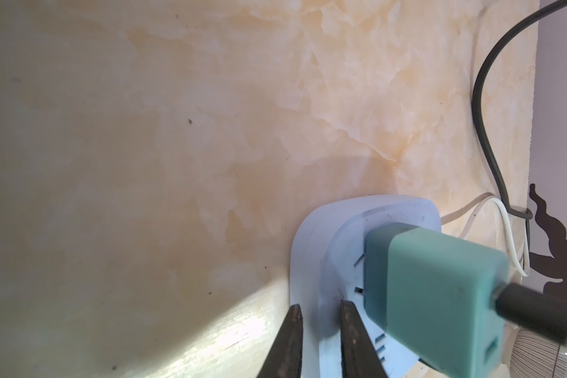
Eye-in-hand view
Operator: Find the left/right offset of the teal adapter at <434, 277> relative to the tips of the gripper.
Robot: right 4.0cm
